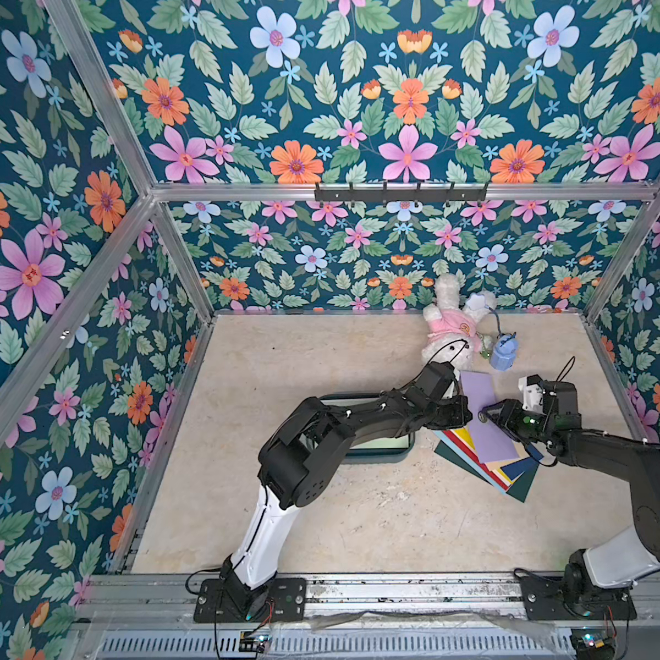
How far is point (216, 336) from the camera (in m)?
1.184
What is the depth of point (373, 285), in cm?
119.7
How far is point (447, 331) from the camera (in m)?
1.062
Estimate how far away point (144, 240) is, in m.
0.962
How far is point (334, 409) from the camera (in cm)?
59.8
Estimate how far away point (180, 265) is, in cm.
110.2
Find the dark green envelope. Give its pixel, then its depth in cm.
(520, 491), 88.7 cm
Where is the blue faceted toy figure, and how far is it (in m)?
(506, 346), 1.030 m
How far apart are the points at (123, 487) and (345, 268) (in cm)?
75.4
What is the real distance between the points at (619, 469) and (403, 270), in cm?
75.6
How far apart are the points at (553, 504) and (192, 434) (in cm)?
84.7
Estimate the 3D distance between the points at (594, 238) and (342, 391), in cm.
78.3
